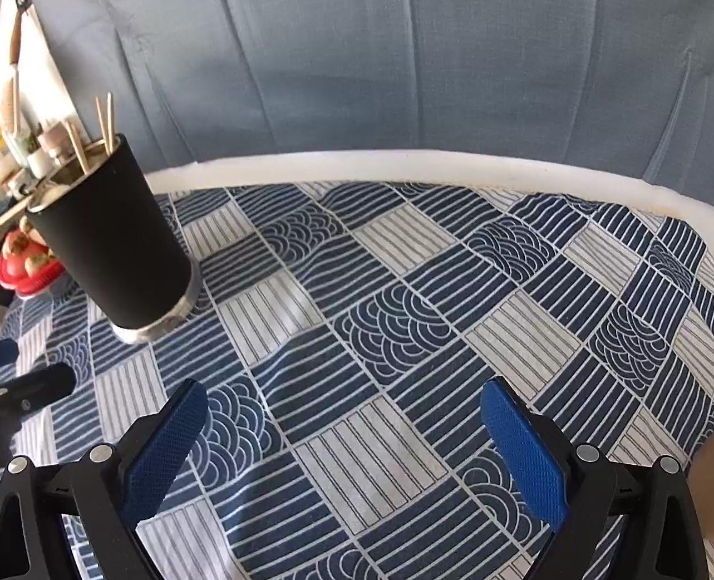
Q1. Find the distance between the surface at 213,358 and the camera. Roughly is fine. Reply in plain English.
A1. The surface at 213,358 appears at a camera distance of 26 centimetres.

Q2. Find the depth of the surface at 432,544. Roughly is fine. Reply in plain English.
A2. The z-distance from the camera to the surface at 432,544 is 16 centimetres.

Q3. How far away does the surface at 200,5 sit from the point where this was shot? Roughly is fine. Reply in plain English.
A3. The range from the camera to the surface at 200,5 is 27 centimetres.

